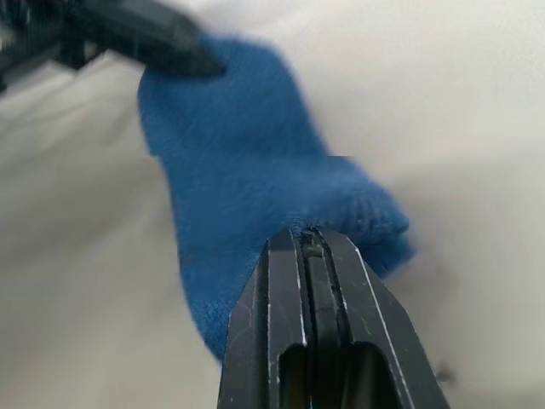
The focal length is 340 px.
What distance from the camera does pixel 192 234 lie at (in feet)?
0.406

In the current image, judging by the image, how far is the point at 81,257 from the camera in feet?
0.540

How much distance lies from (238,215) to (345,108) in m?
0.090

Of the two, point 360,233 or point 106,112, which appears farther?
point 106,112

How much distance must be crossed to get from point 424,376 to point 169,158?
125mm

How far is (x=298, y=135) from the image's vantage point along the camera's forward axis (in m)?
0.144

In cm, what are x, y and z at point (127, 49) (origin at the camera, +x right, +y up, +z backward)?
(-6.4, 7.0, -15.1)

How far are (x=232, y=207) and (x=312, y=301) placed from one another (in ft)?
0.218

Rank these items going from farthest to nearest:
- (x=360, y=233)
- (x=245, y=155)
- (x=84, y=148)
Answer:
(x=84, y=148) → (x=245, y=155) → (x=360, y=233)

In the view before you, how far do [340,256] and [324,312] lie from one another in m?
0.015

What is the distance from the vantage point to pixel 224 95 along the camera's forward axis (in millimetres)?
149

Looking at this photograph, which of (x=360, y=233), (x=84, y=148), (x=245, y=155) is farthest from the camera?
(x=84, y=148)

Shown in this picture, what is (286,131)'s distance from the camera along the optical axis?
0.474ft

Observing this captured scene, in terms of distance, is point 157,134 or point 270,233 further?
point 157,134

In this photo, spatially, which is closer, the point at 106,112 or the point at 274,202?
the point at 274,202

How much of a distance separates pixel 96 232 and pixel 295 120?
0.114 metres

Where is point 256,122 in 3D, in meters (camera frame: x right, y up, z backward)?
(-0.005, 0.036, -0.146)

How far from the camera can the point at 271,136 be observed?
0.144 m

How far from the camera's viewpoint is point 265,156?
140 mm

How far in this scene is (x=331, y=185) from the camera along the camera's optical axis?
11.5 cm

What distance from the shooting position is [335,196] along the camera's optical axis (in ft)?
0.356

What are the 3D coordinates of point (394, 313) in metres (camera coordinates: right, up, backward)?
(0.023, -0.020, -0.062)
